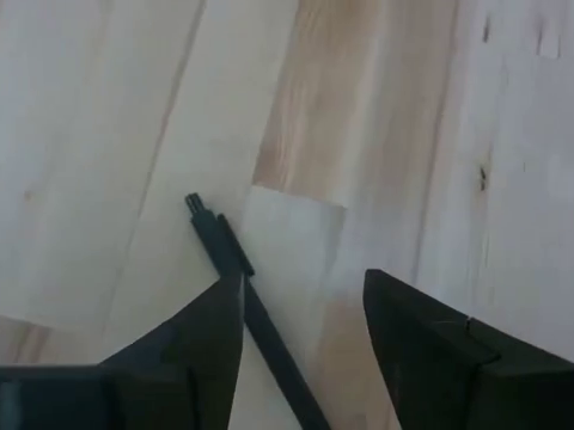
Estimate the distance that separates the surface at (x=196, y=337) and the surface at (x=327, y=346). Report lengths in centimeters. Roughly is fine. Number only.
11
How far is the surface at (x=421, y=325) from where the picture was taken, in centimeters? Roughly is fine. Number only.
7
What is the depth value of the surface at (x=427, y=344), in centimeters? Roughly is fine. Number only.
7
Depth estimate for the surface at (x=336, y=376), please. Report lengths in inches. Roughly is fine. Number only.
6
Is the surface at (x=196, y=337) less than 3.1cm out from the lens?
no
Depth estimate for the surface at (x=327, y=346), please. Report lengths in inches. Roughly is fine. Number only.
6
